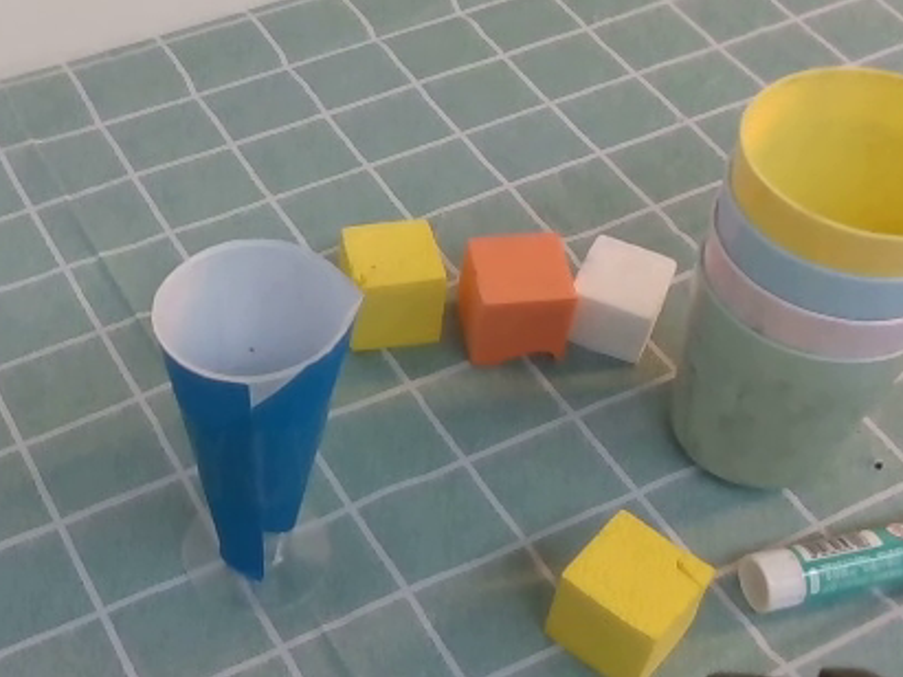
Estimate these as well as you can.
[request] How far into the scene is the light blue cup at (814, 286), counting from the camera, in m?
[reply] 0.390
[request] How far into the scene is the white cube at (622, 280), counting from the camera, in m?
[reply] 0.506
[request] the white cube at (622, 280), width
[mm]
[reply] 32
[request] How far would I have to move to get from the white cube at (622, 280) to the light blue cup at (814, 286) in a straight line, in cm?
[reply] 12.0
